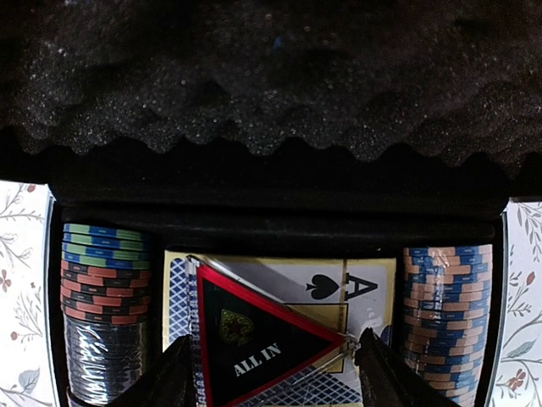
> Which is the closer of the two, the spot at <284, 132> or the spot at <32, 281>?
spot at <284, 132>
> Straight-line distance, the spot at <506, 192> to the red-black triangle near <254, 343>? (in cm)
11.4
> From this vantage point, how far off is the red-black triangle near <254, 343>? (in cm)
9.4
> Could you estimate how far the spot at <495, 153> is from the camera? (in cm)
7.2
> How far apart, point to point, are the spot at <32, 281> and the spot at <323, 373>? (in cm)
16.6
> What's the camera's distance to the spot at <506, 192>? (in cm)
9.0
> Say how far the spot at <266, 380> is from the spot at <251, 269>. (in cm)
4.3
